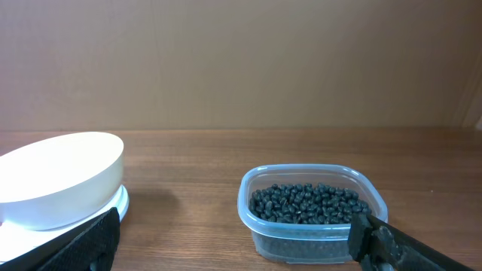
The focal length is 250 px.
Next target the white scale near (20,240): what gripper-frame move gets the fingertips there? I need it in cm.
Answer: 25.9 centimetres to the left / 16.2 centimetres down / 13.5 centimetres forward
